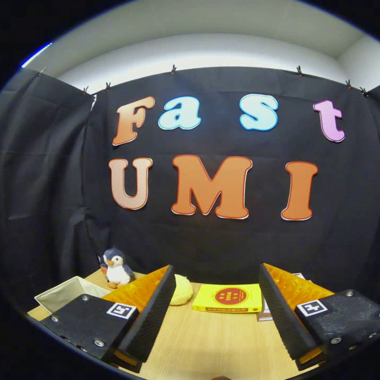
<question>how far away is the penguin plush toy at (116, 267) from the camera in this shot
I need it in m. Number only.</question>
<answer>0.645</answer>
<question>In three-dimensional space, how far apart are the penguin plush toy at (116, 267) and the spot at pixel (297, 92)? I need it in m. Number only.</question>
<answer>1.280</answer>
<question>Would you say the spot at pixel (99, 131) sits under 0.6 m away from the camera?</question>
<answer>No</answer>
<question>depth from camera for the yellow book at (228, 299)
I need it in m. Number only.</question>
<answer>0.505</answer>
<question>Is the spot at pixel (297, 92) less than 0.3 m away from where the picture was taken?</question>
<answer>No</answer>
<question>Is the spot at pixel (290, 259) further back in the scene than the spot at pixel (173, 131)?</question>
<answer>No</answer>
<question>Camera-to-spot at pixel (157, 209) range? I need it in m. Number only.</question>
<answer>0.865</answer>
